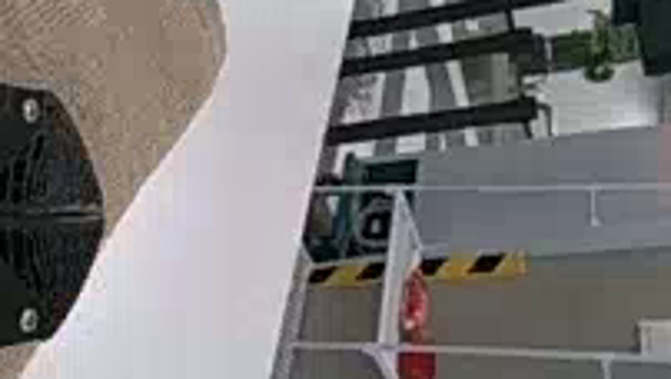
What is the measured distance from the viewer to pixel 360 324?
2286 mm

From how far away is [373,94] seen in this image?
3.709m

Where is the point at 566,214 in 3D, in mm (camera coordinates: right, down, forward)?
(744, 81, 2313)

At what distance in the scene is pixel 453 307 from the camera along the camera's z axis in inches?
87.77

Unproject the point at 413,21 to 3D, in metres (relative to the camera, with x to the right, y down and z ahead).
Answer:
(0.217, -0.464, 2.012)

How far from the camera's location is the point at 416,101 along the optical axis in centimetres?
483.6

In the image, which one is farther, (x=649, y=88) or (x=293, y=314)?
(x=649, y=88)

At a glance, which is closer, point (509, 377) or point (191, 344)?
point (191, 344)

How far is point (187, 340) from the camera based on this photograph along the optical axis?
1.124 ft

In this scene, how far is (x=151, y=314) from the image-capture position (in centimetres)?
31.9

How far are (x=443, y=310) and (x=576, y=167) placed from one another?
71.9 cm

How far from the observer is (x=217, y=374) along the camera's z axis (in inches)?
14.36

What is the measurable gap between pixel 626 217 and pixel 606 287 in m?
0.243

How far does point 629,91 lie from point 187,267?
10.320 m

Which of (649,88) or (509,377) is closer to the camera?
(509,377)

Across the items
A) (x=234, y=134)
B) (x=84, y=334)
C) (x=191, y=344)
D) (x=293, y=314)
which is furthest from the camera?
(x=293, y=314)

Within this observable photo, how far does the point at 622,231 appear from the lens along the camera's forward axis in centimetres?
223.2

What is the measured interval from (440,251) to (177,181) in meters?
2.109

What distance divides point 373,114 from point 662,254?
183.7cm

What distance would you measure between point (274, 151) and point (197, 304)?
13.5 centimetres

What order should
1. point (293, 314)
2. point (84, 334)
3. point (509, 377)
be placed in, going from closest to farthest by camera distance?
point (84, 334) < point (509, 377) < point (293, 314)

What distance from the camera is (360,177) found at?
109.28 inches

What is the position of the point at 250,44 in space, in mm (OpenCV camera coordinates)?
(-52, -89, 448)
